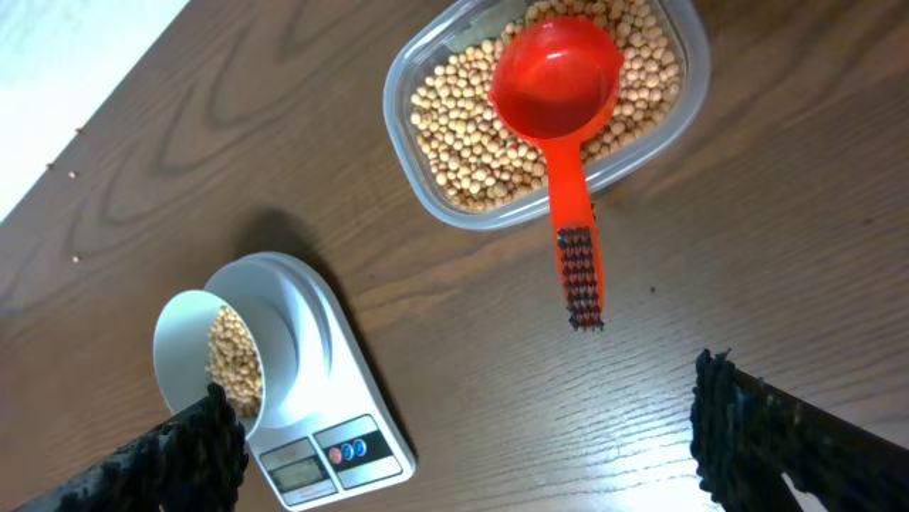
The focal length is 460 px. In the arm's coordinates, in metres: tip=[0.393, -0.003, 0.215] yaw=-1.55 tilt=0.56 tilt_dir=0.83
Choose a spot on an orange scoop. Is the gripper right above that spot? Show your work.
Orange scoop: pixel (554, 94)
Where the gripper would land: (573, 312)
Offset right in the picture ≈ -0.015 m
Offset up in the picture ≈ 0.110 m
Picture right, in the arm's axes = (cos(yaw), sin(yaw)) = (cos(-1.55), sin(-1.55)) = (0.021, -1.000)
Picture up, in the arm's axes = (-sin(yaw), cos(yaw)) = (1.000, 0.021)
Move = offset right · picture right + offset up · picture up = -0.015 · (0.021, -1.000) + 0.110 · (1.000, 0.021) = (0.110, 0.017) m
Target = tip + move = (0.393, -0.003) + (0.110, 0.017) = (0.503, 0.014) m
Distance to move = √(0.110² + 0.017²) = 0.111 m
Lined up (within 0.02 m)? 0.111 ≥ 0.02, so no
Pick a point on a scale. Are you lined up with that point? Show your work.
Scale: pixel (333, 454)
Where the gripper would land: (573, 312)
Offset right in the picture ≈ -0.206 m
Offset up in the picture ≈ -0.147 m
Picture right, in the arm's axes = (cos(yaw), sin(yaw)) = (cos(-1.55), sin(-1.55)) = (0.021, -1.000)
Picture up, in the arm's axes = (-sin(yaw), cos(yaw)) = (1.000, 0.021)
Move = offset right · picture right + offset up · picture up = -0.206 · (0.021, -1.000) + (-0.147) · (1.000, 0.021) = (-0.151, 0.203) m
Target = tip + move = (0.393, -0.003) + (-0.151, 0.203) = (0.242, 0.200) m
Distance to move = √((-0.151)² + 0.203²) = 0.253 m
Lined up (within 0.02 m)? 0.253 ≥ 0.02, so no
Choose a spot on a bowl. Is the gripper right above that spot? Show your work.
Bowl: pixel (188, 317)
Where the gripper would land: (573, 312)
Offset right in the picture ≈ -0.303 m
Offset up in the picture ≈ -0.031 m
Picture right, in the arm's axes = (cos(yaw), sin(yaw)) = (cos(-1.55), sin(-1.55)) = (0.021, -1.000)
Picture up, in the arm's axes = (-sin(yaw), cos(yaw)) = (1.000, 0.021)
Move = offset right · picture right + offset up · picture up = -0.303 · (0.021, -1.000) + (-0.031) · (1.000, 0.021) = (-0.037, 0.302) m
Target = tip + move = (0.393, -0.003) + (-0.037, 0.302) = (0.356, 0.299) m
Distance to move = √((-0.037)² + 0.302²) = 0.304 m
Lined up (within 0.02 m)? 0.304 ≥ 0.02, so no
